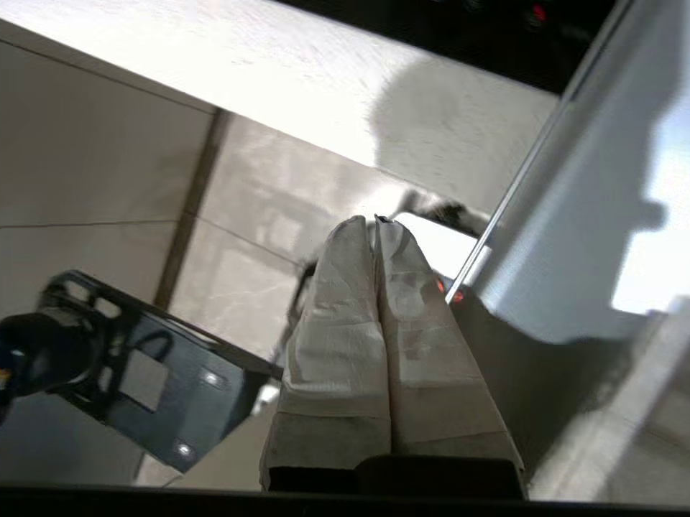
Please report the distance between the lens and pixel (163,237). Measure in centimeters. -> around 112.8 centimeters
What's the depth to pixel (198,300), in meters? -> around 1.289 meters
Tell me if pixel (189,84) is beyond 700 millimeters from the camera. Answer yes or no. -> no
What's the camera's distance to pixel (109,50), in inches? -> around 17.4 inches
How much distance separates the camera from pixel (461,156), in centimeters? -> around 35.9 centimeters
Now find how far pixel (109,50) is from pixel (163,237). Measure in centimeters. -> around 73.7 centimeters
